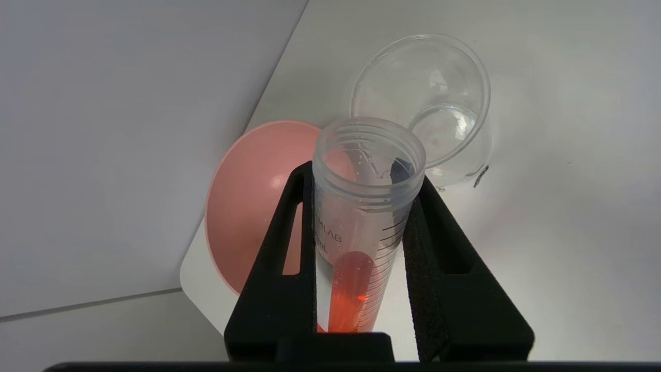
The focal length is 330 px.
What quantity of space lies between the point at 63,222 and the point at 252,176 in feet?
0.530

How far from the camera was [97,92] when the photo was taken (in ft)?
0.834

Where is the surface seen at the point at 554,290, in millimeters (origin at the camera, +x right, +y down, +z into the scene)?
(163, 76, 236)

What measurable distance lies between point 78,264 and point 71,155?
113mm

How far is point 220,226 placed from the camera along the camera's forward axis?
30.5 cm

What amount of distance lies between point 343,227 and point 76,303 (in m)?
0.348

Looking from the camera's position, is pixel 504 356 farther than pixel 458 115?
No

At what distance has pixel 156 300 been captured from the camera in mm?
408

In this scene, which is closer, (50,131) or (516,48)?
(50,131)

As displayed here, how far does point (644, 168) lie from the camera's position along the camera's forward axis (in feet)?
0.725

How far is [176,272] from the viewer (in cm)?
41.4

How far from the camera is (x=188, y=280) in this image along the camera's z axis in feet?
1.327

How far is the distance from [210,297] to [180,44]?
27.2cm

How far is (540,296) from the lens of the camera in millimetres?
240

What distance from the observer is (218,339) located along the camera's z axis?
585 millimetres

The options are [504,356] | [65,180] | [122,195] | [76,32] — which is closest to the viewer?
[504,356]

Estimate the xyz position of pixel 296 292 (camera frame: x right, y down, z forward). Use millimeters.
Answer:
(-7, 24, 75)

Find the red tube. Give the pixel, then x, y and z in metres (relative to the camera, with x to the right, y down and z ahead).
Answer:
(362,227), at (0.011, 0.013, 0.103)
